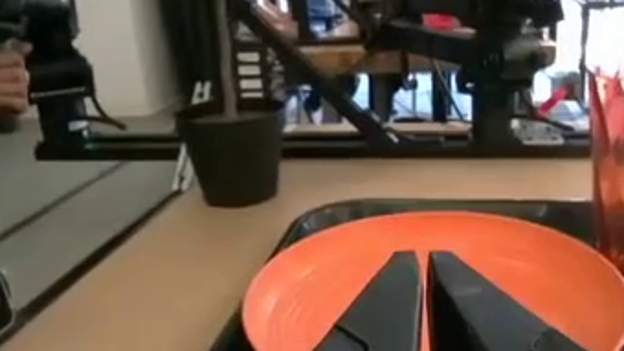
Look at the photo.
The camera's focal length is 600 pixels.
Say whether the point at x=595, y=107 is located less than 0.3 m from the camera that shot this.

no

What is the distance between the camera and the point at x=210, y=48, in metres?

0.672 m

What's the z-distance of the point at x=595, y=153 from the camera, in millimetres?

431 mm

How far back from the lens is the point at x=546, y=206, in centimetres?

55.9 cm

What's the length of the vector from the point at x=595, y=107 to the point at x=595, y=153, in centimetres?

3.5 cm

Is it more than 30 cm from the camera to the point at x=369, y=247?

yes

